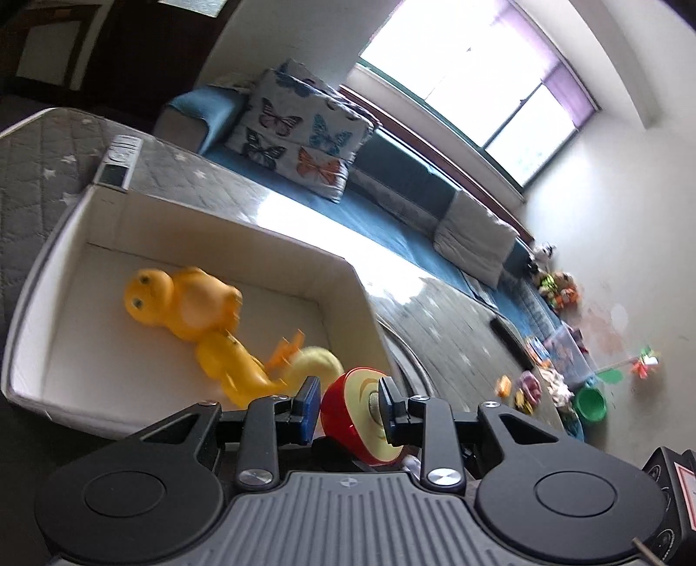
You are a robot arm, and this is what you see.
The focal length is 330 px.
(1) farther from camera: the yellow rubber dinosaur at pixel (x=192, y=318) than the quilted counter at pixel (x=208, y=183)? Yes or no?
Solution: no
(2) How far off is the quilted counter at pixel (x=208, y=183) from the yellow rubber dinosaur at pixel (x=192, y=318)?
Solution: 28.6cm
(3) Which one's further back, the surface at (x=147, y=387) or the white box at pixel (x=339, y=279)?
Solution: the white box at pixel (x=339, y=279)
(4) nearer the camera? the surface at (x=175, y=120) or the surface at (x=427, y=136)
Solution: The surface at (x=175, y=120), it seems.
